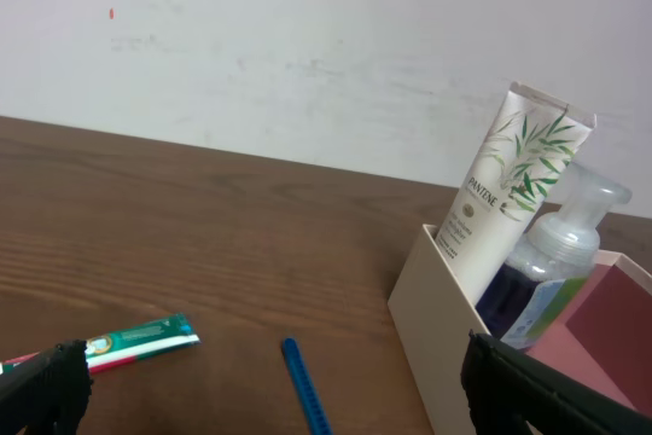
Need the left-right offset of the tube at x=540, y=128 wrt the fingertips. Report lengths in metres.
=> 0.164 m right.
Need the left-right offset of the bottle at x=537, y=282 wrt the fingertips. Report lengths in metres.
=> 0.194 m right.
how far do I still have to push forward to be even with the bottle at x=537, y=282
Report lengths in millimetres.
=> Roughly 161 mm.
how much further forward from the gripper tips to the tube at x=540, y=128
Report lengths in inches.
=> Roughly 6.5 in.
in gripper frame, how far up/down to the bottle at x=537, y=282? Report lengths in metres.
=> 0.092 m down.
